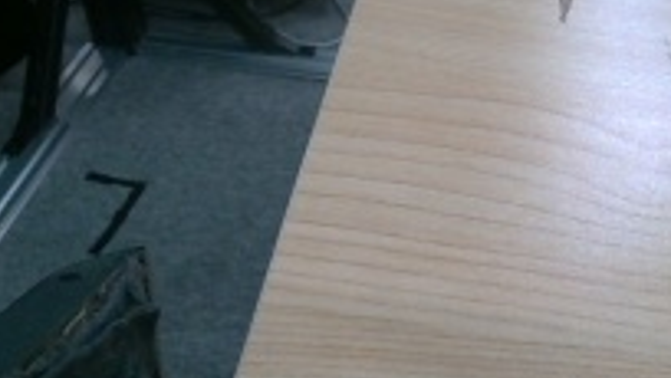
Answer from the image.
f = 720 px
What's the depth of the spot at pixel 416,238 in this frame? Roughly 16.6 cm
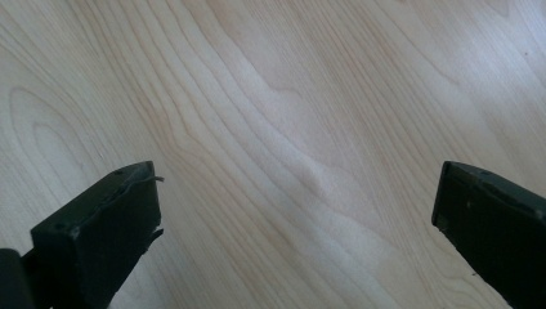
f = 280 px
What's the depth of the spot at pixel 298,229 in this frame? Roughly 15.8 cm
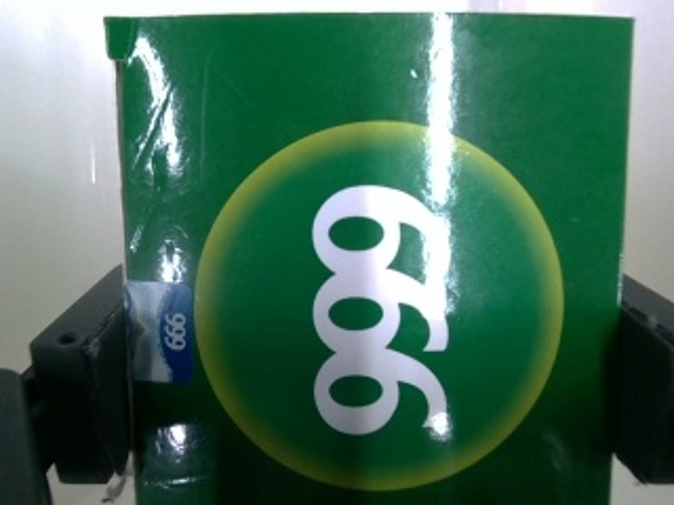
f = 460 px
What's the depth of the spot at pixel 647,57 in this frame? Roughly 20.6 cm
